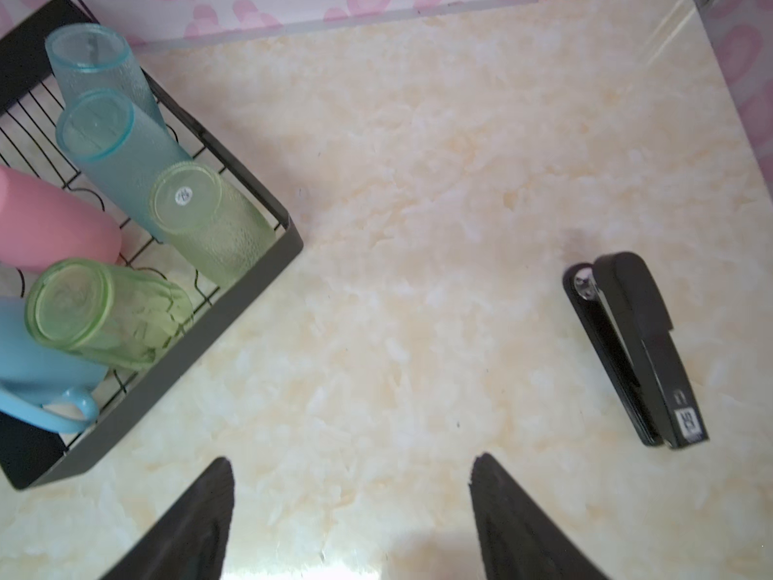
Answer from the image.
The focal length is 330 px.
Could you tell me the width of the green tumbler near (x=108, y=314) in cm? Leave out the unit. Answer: 6.7
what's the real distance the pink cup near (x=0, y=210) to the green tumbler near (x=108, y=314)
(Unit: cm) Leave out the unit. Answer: 11.6
